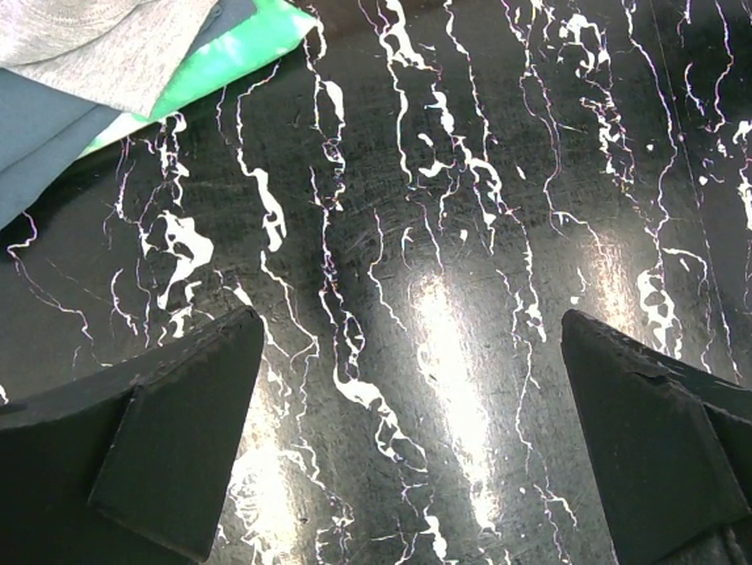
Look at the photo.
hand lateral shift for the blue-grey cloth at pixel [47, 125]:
Left: 196 mm.
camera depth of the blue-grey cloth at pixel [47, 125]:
266 mm.
